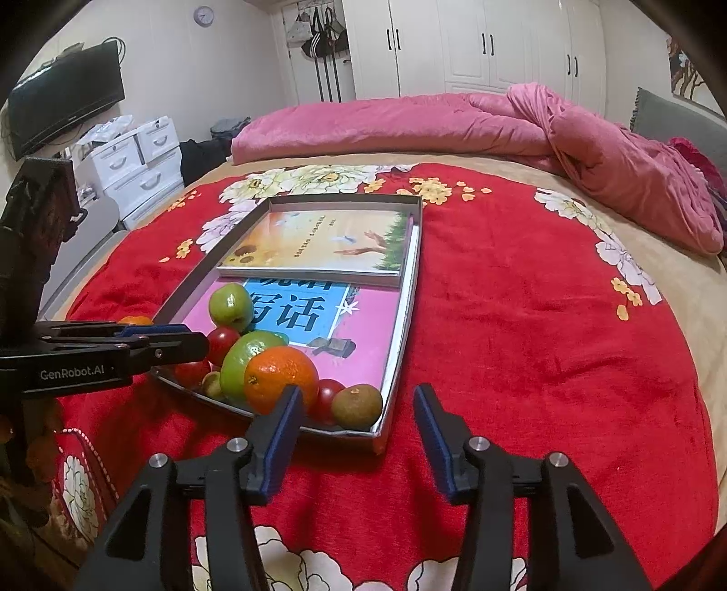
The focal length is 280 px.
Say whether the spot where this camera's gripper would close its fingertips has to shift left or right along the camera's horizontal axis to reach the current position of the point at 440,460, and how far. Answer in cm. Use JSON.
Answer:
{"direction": "right", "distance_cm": 2.3}

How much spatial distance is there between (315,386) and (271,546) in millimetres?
104

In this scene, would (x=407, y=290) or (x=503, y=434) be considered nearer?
(x=503, y=434)

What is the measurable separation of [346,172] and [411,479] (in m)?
0.489

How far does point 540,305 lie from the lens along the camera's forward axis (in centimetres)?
21.0

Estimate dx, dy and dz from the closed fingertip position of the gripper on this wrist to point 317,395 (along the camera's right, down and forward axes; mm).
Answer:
(-25, 6, 19)

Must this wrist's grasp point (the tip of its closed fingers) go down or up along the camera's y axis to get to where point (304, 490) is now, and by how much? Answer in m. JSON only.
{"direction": "down", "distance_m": 0.066}

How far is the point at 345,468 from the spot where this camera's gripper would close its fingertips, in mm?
58

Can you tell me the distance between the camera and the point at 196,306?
0.261 m

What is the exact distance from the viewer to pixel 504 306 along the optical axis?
0.215 metres

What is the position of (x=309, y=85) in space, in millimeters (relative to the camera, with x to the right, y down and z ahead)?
(-602, -2711, 2373)

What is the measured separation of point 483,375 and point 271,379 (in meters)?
0.139

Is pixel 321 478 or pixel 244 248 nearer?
pixel 321 478

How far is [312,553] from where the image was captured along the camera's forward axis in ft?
0.367

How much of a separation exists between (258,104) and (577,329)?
316.5 centimetres

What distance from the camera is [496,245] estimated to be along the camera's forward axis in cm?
27.2

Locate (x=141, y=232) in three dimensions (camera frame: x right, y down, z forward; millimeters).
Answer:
(-455, -178, 424)

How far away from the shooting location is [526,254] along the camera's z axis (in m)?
0.256

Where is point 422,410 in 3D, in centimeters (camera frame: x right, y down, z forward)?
(2.3, 3.4, 9.8)

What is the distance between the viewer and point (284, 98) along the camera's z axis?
244.6 centimetres

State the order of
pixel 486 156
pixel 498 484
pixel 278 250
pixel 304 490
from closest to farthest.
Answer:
pixel 498 484
pixel 304 490
pixel 278 250
pixel 486 156

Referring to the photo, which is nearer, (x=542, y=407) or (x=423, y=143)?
(x=542, y=407)

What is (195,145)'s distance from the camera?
122.6cm

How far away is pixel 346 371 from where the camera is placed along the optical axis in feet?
0.643

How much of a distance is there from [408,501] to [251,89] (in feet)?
10.478

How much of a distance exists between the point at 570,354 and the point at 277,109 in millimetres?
3454

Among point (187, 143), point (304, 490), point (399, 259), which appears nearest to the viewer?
point (304, 490)
